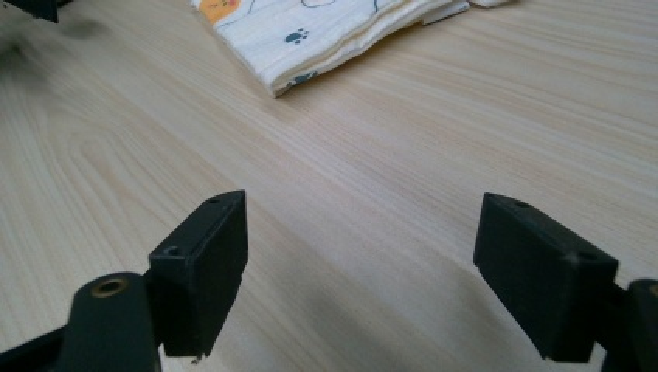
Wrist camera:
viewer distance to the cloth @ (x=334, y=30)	17.8 cm
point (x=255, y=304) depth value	12.1 cm
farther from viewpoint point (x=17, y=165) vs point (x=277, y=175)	Point (x=17, y=165)
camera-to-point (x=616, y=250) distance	10.9 cm
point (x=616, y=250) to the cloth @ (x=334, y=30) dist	15.4 cm
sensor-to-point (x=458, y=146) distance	14.4 cm
